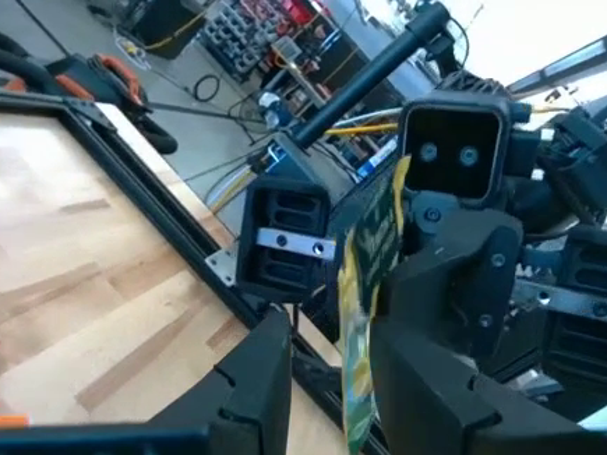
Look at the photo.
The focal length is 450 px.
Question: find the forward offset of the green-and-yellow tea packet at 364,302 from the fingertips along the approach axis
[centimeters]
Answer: 0.9 centimeters.

